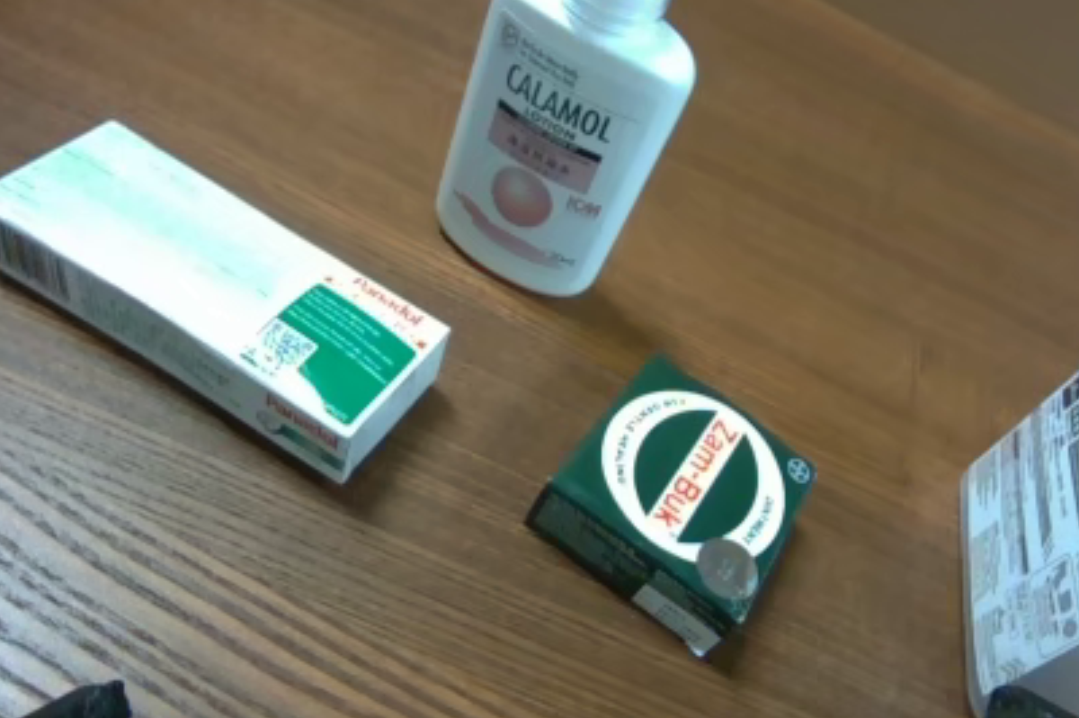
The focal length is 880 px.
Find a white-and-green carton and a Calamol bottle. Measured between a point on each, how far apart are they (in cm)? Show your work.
White-and-green carton: at (111, 228), depth ≈ 23.2 cm
Calamol bottle: at (586, 66), depth ≈ 23.9 cm
Difference in the image plane ≈ 13.5 cm
Depth difference = 23.9 − 23.2 = 0.7 cm
Distance = √(difference in the image plane² + depth difference²) = √(13.5² + 0.7²) = 13.5 cm
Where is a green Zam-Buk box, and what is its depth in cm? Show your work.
Pixel: (670, 503)
Edge pixels: (592, 435), (770, 571)
Apparent span = √((770 − 592)² + (571 − 435)²) = 224 px
Physical span ≈ 6.1 cm
Depth = focal length × physical span / apparent span = 880 × 6.1 / 224 = 24.0 cm
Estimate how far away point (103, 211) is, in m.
0.234
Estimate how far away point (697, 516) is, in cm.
24.0
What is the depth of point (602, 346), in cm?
30.3
